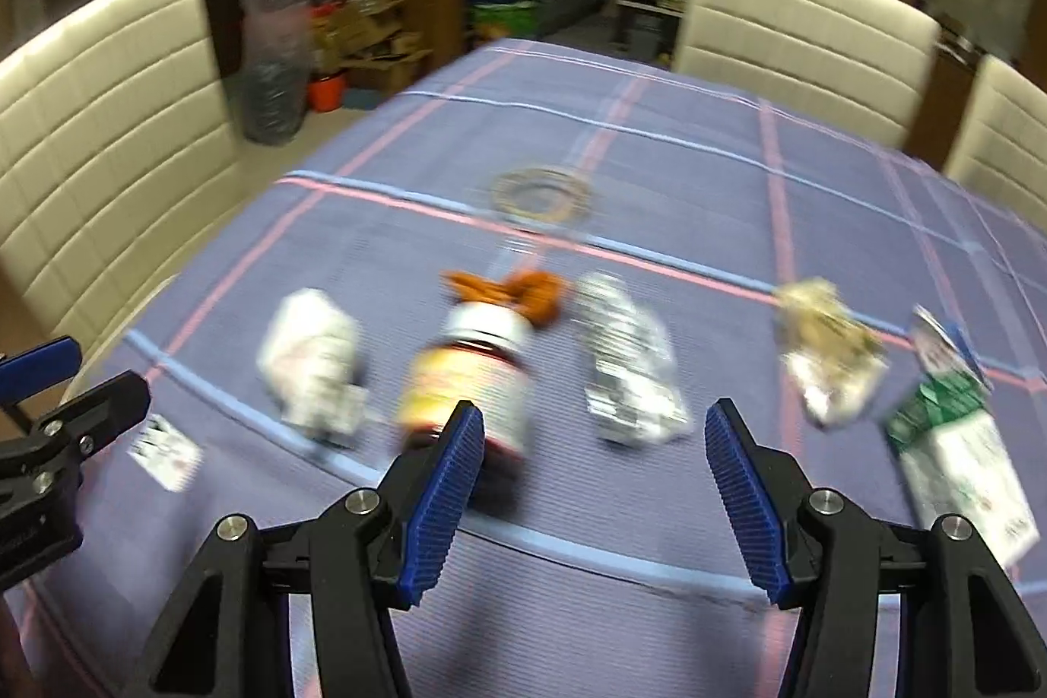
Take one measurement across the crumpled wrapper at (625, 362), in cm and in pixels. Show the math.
True size ≈ 7.9 cm
Edge pixels: (604, 273), (646, 446)
Apparent size = √((646 - 604)² + (446 - 273)²) = 178 px
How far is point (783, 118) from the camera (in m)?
0.48
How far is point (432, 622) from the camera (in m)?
0.12
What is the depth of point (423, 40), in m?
1.95
